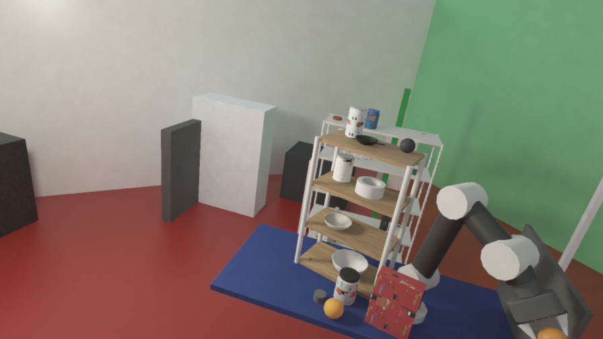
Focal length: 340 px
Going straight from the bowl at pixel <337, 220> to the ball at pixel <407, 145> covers forty-six centimetres.
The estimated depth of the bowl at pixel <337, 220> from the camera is one hundred forty-nine centimetres.
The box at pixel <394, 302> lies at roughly one hundred eighteen centimetres from the camera.
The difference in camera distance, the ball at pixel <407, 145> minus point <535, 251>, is twenty-eight centimetres.
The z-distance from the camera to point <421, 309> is one hundred thirty-two centimetres.
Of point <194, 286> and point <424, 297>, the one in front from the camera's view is point <424, 297>.
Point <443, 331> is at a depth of one hundred twenty-seven centimetres.
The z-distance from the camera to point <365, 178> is one hundred thirty-eight centimetres.
